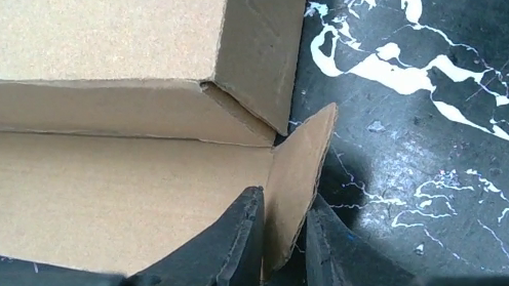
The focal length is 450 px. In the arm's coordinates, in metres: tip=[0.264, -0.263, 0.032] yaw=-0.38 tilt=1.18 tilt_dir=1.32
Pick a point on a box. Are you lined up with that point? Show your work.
Box: pixel (81, 19)
Going straight down, the gripper lands at: (282, 199)
Gap right in the picture ≈ -0.050 m
Gap up in the picture ≈ 0.051 m
Picture right, in the arm's axes = (cos(yaw), sin(yaw)) = (cos(-0.38), sin(-0.38)) = (0.929, -0.371)
Picture up, in the arm's axes = (-sin(yaw), cos(yaw)) = (0.371, 0.929)
Move = gap right * picture right + gap up * picture up = -0.050 * (0.929, -0.371) + 0.051 * (0.371, 0.929) = (-0.028, 0.066) m
New position = tip + move = (0.264, -0.263) + (-0.028, 0.066) = (0.236, -0.197) m
Distance to move = sqrt((-0.028)^2 + 0.066^2) = 0.072 m
Lined up (within 0.02 m)? 0.072 >= 0.02, so no
